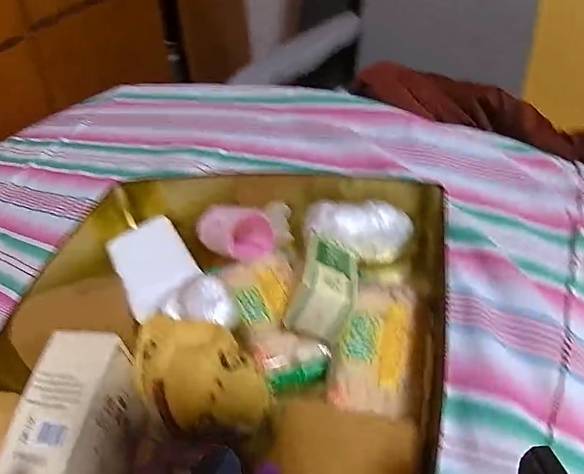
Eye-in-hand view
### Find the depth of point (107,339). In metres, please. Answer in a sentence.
Relative to the camera, point (107,339) sits at a depth of 0.221 metres.

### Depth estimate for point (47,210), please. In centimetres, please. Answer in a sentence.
From the lens, point (47,210) is about 46.8 centimetres away.

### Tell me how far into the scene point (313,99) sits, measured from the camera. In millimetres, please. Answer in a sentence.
Point (313,99) sits 531 millimetres from the camera.

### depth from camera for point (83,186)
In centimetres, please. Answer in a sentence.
Along the camera's viewing axis, point (83,186) is 48.9 centimetres out.

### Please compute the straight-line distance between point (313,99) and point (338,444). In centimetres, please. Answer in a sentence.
As the crow flies, point (313,99) to point (338,444) is 43.6 centimetres.

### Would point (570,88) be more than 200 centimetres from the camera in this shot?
nope

